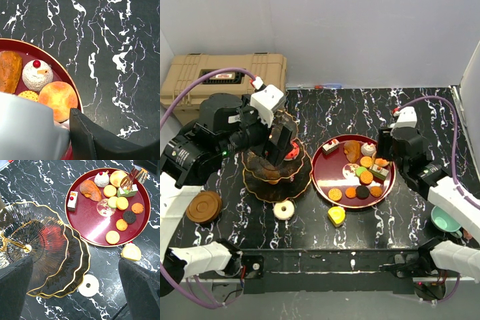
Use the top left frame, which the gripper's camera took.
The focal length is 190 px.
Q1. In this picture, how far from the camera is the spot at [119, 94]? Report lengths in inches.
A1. approx. 13.9 in

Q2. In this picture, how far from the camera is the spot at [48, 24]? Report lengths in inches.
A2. approx. 14.9 in

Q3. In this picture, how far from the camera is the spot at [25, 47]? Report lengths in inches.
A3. approx. 13.2 in

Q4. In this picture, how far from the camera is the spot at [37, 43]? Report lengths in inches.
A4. approx. 14.2 in

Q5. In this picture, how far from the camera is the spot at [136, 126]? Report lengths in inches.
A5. approx. 13.4 in

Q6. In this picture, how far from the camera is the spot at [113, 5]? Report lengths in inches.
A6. approx. 16.1 in

